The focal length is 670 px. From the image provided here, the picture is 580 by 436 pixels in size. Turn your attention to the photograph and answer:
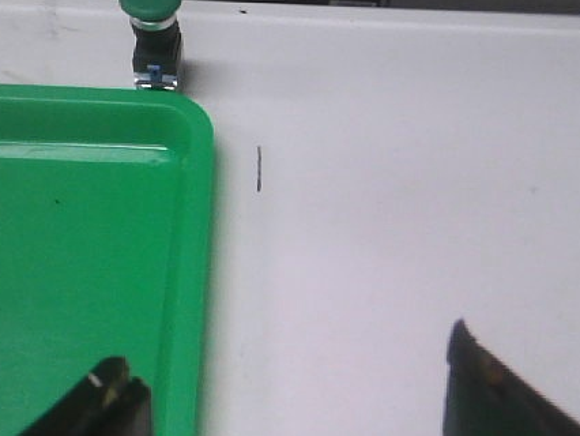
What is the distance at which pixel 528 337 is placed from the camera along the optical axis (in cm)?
38.6

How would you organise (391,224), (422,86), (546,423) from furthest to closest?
(422,86), (391,224), (546,423)

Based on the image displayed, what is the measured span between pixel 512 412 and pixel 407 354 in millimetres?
293

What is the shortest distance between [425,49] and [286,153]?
0.154 metres

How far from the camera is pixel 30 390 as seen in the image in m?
0.343

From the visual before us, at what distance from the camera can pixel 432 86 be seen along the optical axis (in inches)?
19.56

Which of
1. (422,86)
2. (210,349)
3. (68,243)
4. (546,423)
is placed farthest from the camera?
(422,86)

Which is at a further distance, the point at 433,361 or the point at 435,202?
the point at 435,202

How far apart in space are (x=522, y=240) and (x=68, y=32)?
35.3 centimetres

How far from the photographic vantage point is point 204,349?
1.195ft

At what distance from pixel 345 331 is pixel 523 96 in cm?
24.0

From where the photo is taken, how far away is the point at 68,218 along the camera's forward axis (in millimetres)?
402

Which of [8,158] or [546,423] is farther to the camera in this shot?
[8,158]

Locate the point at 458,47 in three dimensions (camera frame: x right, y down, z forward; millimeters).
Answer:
(130, -132, 524)

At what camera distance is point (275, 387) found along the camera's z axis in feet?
1.169

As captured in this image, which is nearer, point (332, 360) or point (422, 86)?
point (332, 360)

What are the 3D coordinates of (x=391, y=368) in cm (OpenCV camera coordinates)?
(5.6, 8.2, 36.8)

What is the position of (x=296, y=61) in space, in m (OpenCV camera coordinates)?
(0.005, -0.116, 0.501)

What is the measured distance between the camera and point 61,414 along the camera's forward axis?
0.090 m

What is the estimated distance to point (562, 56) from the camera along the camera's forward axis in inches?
20.71

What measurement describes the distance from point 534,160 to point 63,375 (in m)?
0.330

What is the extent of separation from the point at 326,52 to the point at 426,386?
264 millimetres

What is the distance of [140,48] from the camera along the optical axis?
17.21 inches
